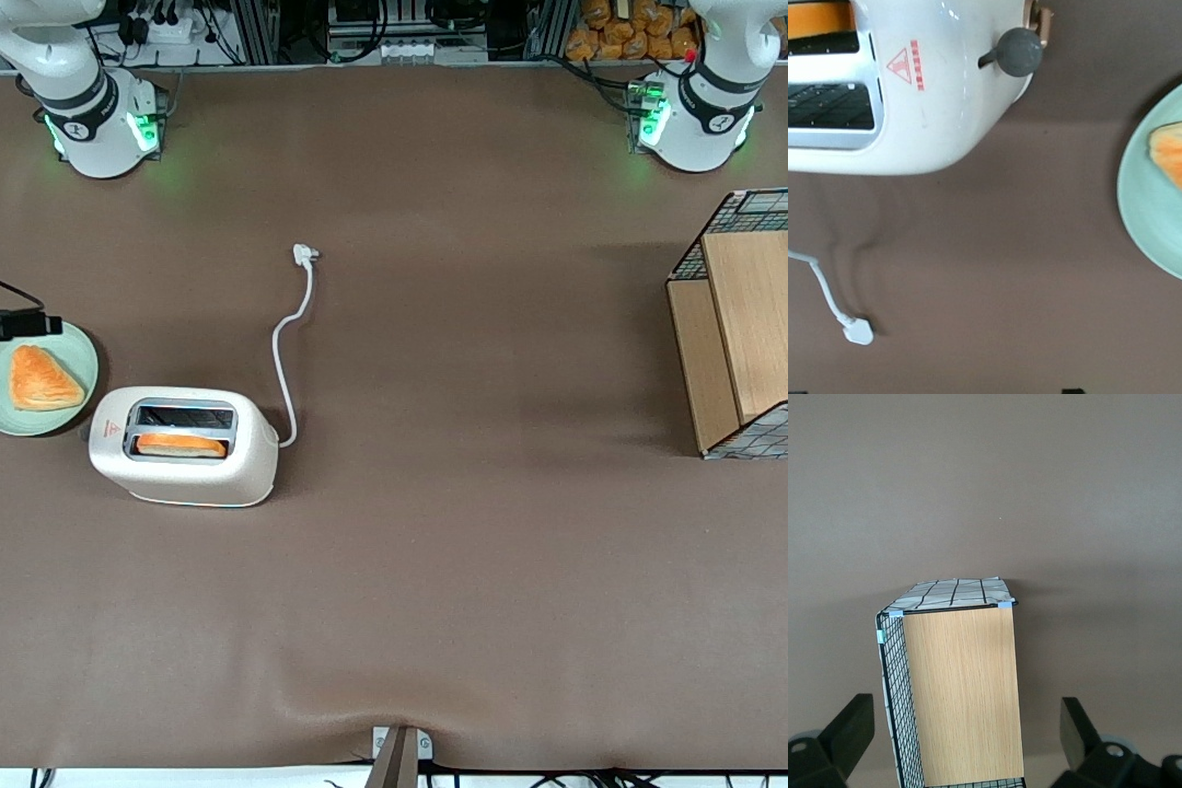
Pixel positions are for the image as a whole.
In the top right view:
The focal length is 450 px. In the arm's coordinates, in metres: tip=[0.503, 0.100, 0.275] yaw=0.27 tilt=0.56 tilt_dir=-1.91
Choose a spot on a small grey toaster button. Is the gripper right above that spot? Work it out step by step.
Small grey toaster button: pixel (1016, 53)
Spot straight below the gripper: (1067, 124)
Offset right in the image ≈ -0.012 m
Offset up in the image ≈ 0.082 m
Image right, in the arm's axes = (cos(yaw), sin(yaw)) = (cos(0.27), sin(0.27)) = (0.964, 0.267)
Image up, in the arm's axes = (-sin(yaw), cos(yaw)) = (-0.267, 0.964)
Move = offset right × image right + offset up × image up = -0.012 × (0.964, 0.267) + 0.082 × (-0.267, 0.964) = (-0.033, 0.076) m
Target = tip + move = (0.503, 0.100) + (-0.033, 0.076) = (0.470, 0.176) m
Length of the move = √((-0.033)² + 0.076²) = 0.083 m
Lined up (within 0.02 m)? 0.083 ≥ 0.02, so no
